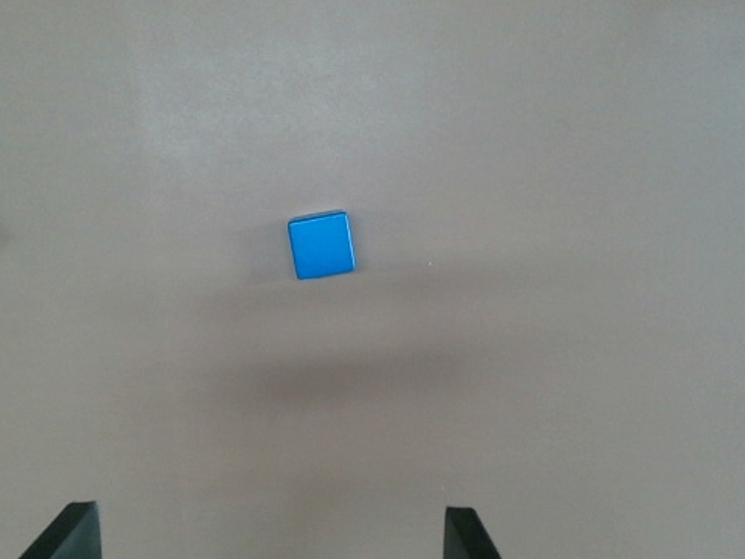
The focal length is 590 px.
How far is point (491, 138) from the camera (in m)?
0.515
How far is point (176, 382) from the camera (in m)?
0.564
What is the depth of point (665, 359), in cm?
56.3
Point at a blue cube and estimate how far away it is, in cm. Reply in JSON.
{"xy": [320, 235], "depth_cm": 49.0}
